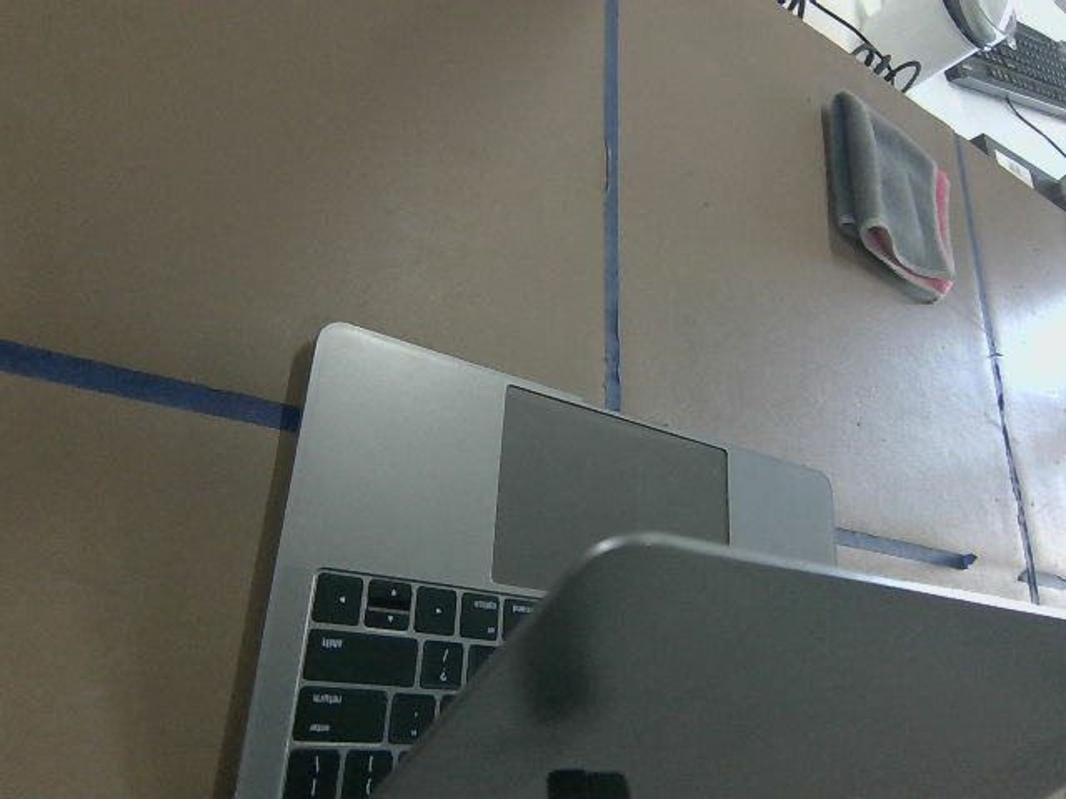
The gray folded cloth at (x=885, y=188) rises 2.7 cm from the table.
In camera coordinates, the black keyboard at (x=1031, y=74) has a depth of 103.0 cm.
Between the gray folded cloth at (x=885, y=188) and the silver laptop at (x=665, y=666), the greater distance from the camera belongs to the gray folded cloth.
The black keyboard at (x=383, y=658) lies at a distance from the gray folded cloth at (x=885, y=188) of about 49.3 cm.
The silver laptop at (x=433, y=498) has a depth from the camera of 30.4 cm.
